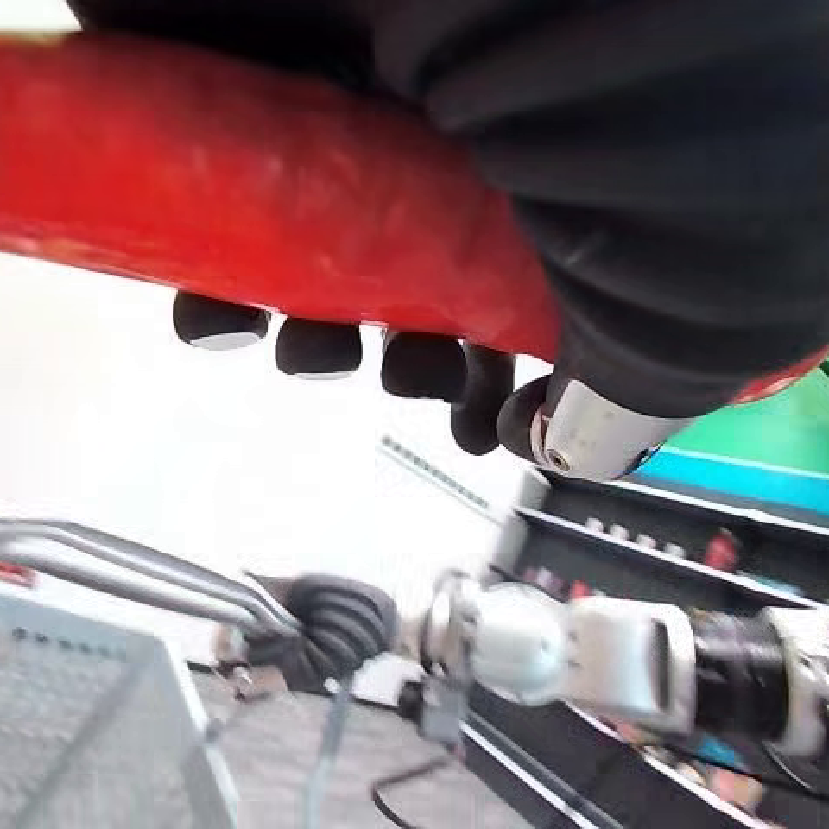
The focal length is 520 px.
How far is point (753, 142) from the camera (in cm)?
4.6
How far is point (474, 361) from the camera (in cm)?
14.6
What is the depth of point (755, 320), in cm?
6.4
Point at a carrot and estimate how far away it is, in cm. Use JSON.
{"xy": [199, 171], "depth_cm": 7.7}
